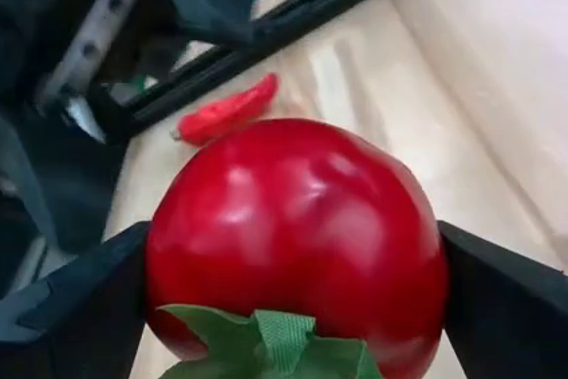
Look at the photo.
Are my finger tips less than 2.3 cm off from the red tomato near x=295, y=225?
no

